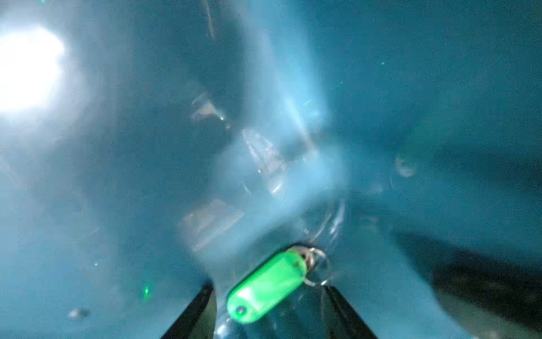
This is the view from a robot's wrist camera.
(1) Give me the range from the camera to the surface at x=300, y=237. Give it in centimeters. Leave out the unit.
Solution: 10.4
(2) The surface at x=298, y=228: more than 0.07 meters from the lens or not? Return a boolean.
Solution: true
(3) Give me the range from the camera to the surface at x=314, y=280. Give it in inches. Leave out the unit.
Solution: 4.1
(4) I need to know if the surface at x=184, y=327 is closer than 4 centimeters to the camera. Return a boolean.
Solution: false
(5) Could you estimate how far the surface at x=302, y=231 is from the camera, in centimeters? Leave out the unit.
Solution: 10.4
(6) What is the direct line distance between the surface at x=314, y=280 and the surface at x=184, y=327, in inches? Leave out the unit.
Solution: 2.6
